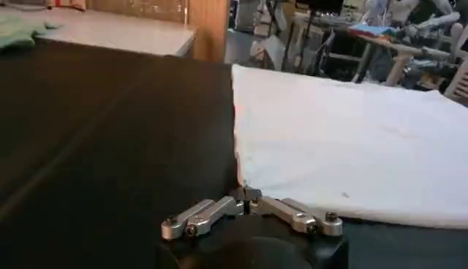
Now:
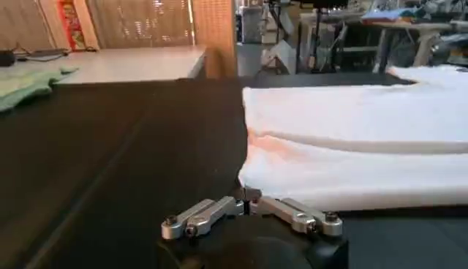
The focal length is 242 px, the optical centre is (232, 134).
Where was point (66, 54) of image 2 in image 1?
[50, 8]
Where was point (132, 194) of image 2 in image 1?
[113, 149]
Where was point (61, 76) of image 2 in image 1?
[45, 30]
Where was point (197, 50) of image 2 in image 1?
[188, 28]
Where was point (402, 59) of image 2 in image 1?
[379, 74]
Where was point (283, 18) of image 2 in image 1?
[278, 13]
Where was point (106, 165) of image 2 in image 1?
[90, 122]
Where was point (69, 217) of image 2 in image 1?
[53, 160]
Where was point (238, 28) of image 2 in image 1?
[232, 14]
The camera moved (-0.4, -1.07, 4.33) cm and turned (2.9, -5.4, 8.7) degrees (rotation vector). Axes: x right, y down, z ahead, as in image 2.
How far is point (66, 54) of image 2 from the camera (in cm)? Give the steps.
In image 1: (50, 8)
Lens distortion: small
With the camera's turn undone = (50, 8) rotated by (-2.9, 5.4, -8.7) degrees = (72, 55)
Parallax in x = 72 - 66 = 6 px, too small to triangulate
Estimated depth ≈ 100.9 cm
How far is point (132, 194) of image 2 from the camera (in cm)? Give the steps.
In image 1: (113, 149)
Lens distortion: small
With the camera's turn undone = (113, 149) rotated by (-2.9, 5.4, -8.7) degrees = (144, 176)
Parallax in y = 176 - 194 = -18 px
Pixels from centre = 176 - 134 = 42 px
Depth = (focal length × move down - pixels from centre × move ahead) / parallax = (242 × (-1.07) - 42 × 4.33) / (-18) = (-258.94 - 181.86) / (-18) = -440.8 / (-18) = 24.5 cm
